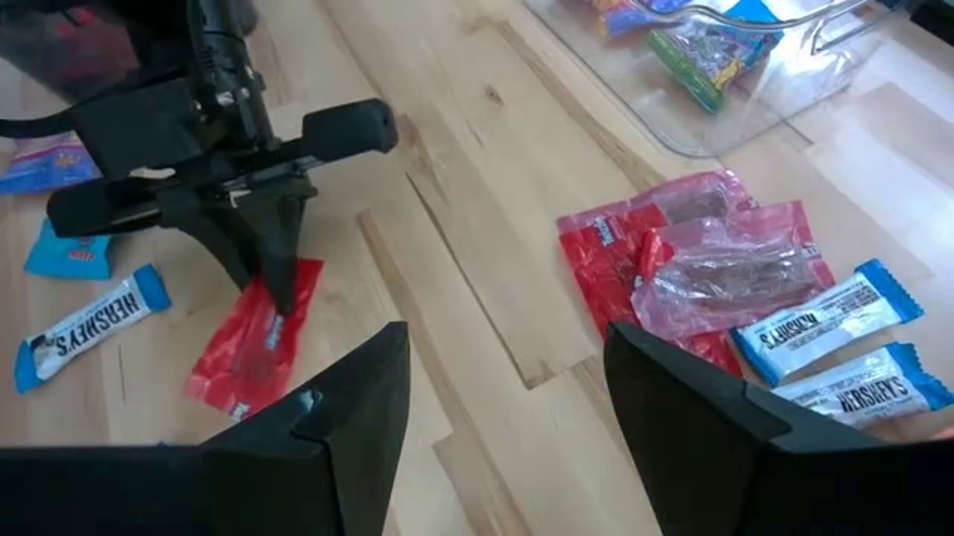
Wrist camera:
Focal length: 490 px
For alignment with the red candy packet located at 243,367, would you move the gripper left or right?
left
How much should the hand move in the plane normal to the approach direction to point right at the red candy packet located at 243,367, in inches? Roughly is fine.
6 inches to the left / 4 inches down
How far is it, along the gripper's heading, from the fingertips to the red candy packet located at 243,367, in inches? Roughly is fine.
approximately 5 inches
